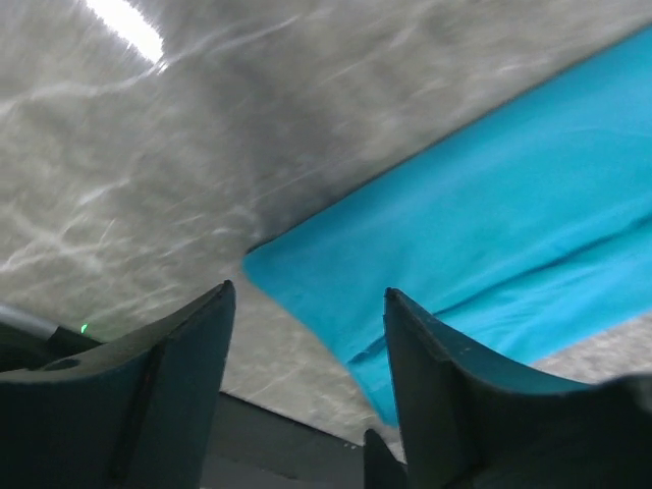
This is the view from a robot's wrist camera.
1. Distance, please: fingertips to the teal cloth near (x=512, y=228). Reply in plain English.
Close to 6.0 inches.
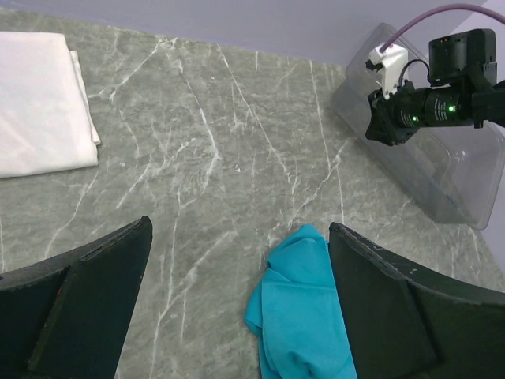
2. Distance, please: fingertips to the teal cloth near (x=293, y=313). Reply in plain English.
Close to 10.5 inches.
